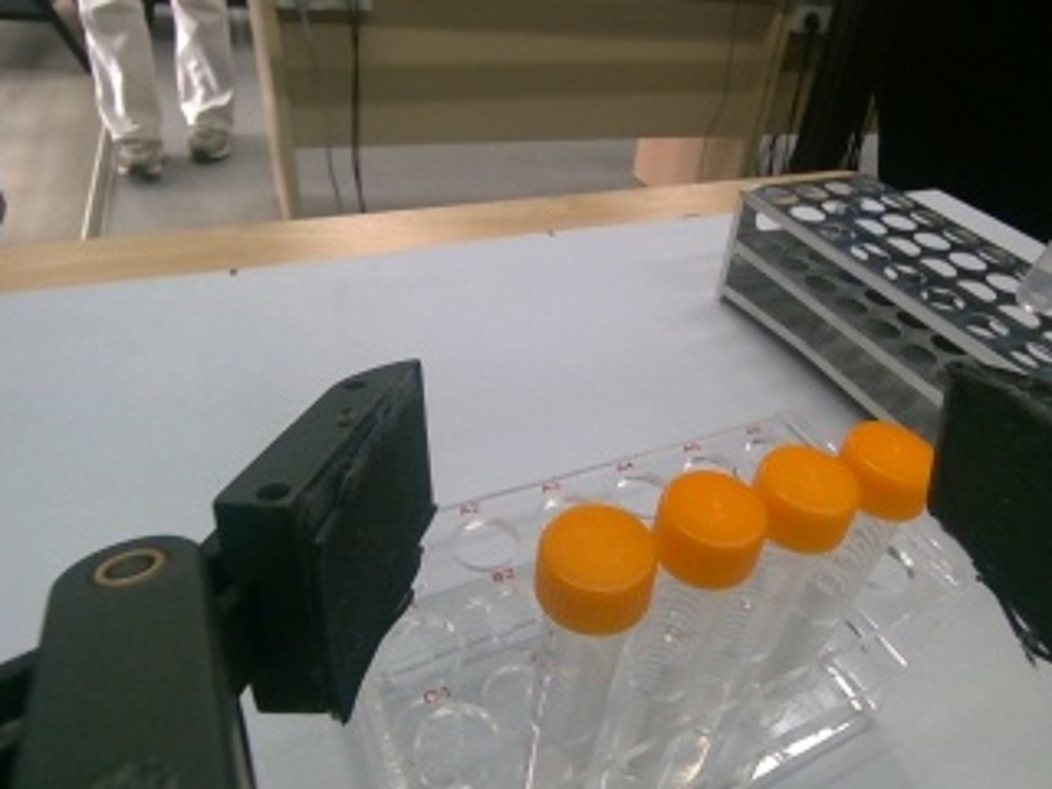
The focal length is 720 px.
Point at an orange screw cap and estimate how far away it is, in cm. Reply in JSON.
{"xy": [803, 484], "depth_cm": 14.0}
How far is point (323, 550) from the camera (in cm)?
6.6
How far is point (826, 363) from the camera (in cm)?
37.4
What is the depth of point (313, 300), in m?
0.391
